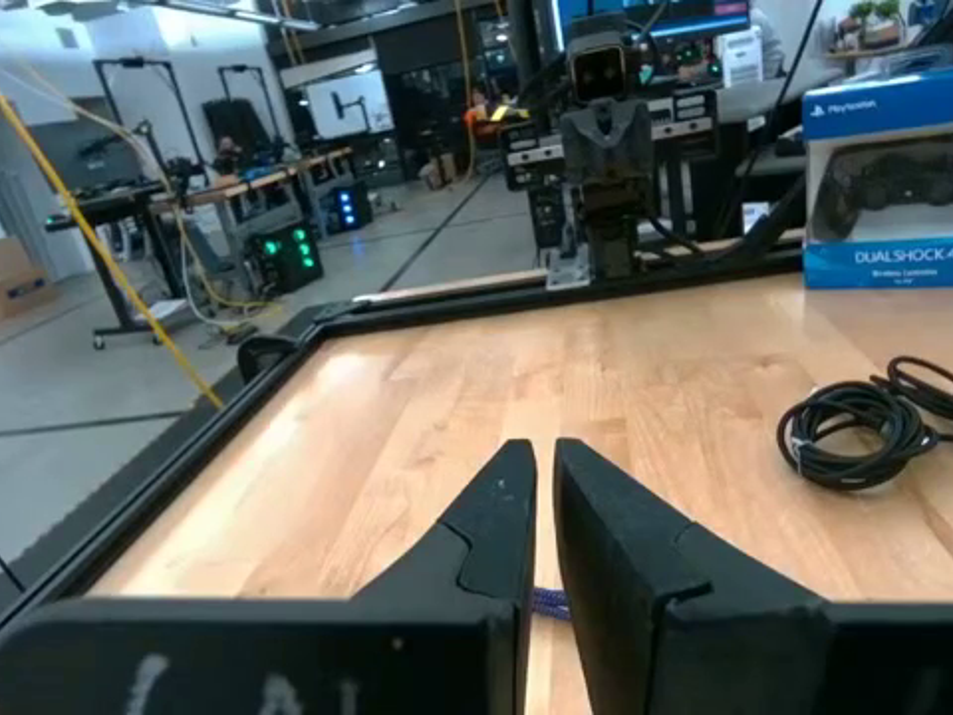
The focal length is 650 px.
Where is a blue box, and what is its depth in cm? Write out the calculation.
Position in the image: (920, 138)
Opposite edges: (926, 74), (926, 285)
Size in pixels = 285 − 74 = 211 px
Real size ≈ 18.2 cm
Distance = focal length × real size ÷ size in pixels = 650 × 18.2 ÷ 211 = 56.1 cm
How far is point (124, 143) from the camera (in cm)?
438.4
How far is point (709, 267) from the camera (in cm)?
71.7
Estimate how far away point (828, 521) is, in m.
0.337
